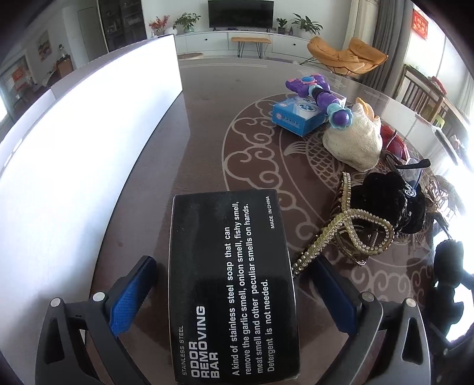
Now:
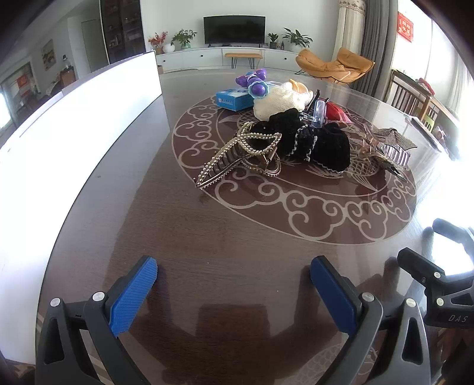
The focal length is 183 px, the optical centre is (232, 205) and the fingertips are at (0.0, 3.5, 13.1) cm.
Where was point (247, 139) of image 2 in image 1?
[353, 220]
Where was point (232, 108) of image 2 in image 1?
[298, 132]
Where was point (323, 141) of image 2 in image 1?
[413, 215]
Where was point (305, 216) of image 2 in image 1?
[386, 299]
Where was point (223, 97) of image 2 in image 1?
[284, 114]
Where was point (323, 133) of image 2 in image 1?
[413, 204]
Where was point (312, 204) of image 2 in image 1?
[391, 284]
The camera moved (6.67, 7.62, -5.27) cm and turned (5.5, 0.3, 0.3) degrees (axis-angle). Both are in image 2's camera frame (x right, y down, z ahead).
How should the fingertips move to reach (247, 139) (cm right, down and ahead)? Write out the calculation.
Match in image 1: (353, 220)
Lens distortion: too large to triangulate
Depth by eye ≈ 15.4 cm
Right of the camera ≈ 1.3 cm
Down from the camera ≈ -5.8 cm
From the fingertips = (right, down, depth) − fingertips = (1.3, -5.8, 15.4) − (0.0, 3.5, 13.1) = (1.3, -9.3, 2.3) cm
If I closed now, would that point be between the fingertips? no
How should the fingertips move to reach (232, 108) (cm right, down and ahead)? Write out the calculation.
Match in image 1: (298, 132)
Lens distortion: too large to triangulate
Depth by eye ≈ 23.0 cm
Right of the camera ≈ 0.0 cm
Down from the camera ≈ -13.6 cm
From the fingertips = (right, down, depth) − fingertips = (0.0, -13.6, 23.0) − (0.0, 3.5, 13.1) = (0.0, -17.1, 9.9) cm
If I closed now, would that point be between the fingertips? no
